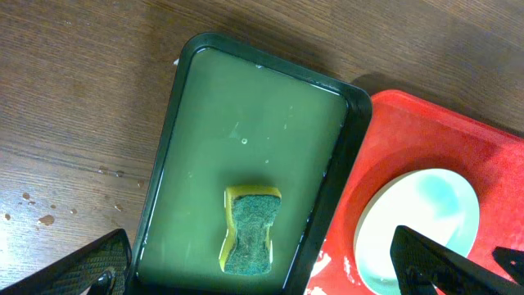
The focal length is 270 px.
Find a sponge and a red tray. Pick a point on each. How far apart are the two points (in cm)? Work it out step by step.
Sponge: at (254, 201), depth ~ 26.7 cm
Red tray: at (421, 136), depth ~ 33.3 cm
Difference across the image ~ 21.9 cm
Depth difference = 33.3 - 26.7 = 6.6 cm
Straight-line distance = sqrt(difference across the image**2 + depth difference**2) = sqrt(21.9**2 + 6.6**2) = 22.9 cm
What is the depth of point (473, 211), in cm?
36.8
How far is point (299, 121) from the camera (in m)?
0.286
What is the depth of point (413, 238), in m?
0.083
